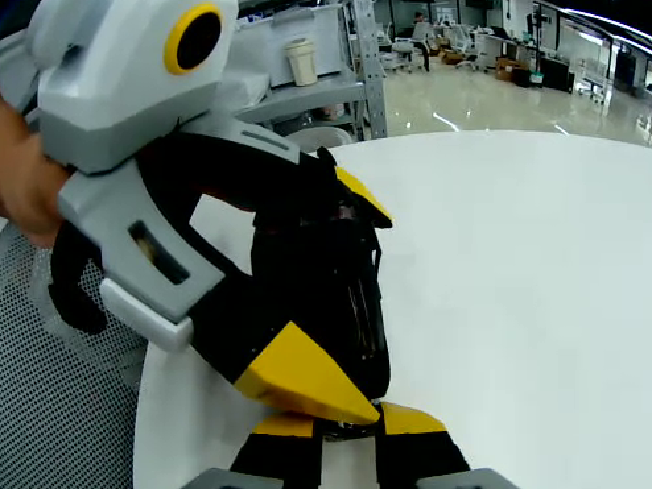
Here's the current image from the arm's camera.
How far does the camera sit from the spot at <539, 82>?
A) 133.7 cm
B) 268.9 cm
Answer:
B
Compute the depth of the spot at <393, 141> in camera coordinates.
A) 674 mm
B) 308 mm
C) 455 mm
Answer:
B
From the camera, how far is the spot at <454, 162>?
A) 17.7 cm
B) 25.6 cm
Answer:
B
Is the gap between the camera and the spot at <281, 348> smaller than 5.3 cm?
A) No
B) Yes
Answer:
A
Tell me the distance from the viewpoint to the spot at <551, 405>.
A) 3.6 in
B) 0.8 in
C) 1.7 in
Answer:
A
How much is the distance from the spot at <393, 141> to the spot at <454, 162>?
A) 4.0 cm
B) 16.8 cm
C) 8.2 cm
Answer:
C
